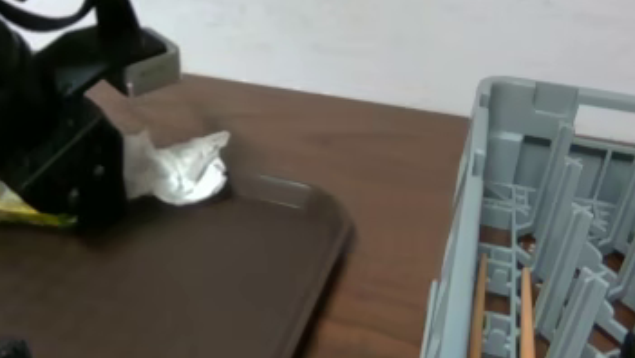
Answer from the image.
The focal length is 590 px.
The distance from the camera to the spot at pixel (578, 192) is 17.8 in.
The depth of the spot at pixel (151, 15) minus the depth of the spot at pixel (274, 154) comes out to 4.9 in.
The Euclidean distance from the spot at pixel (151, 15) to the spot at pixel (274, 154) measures 9.7 in.
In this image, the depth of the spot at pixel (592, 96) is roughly 16.2 in.
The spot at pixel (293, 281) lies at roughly 14.5 in from the camera.
